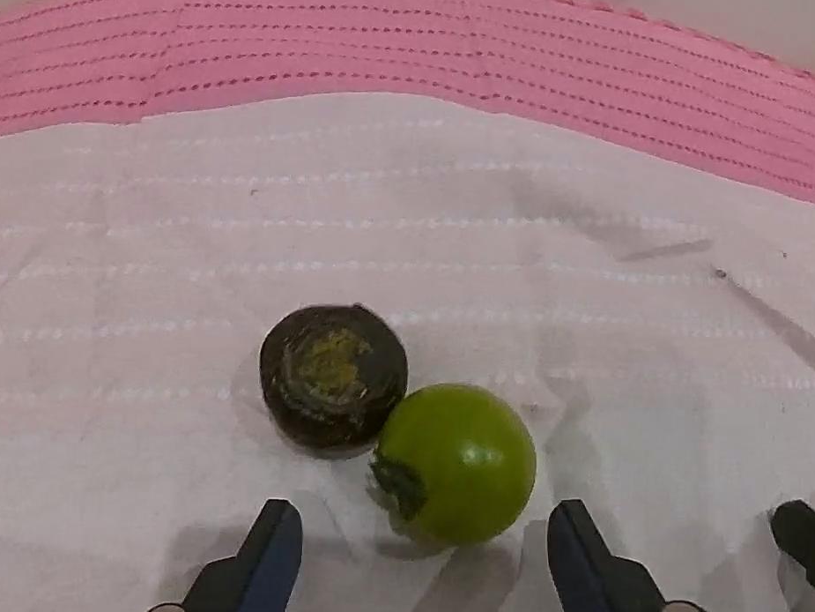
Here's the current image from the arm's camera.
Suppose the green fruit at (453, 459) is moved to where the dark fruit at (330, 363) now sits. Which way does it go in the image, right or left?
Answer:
left
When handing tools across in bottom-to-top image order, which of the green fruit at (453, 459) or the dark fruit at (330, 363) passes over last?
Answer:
the dark fruit
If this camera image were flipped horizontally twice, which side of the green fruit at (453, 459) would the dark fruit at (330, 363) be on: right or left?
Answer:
left
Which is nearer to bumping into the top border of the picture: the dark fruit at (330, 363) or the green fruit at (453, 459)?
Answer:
the dark fruit
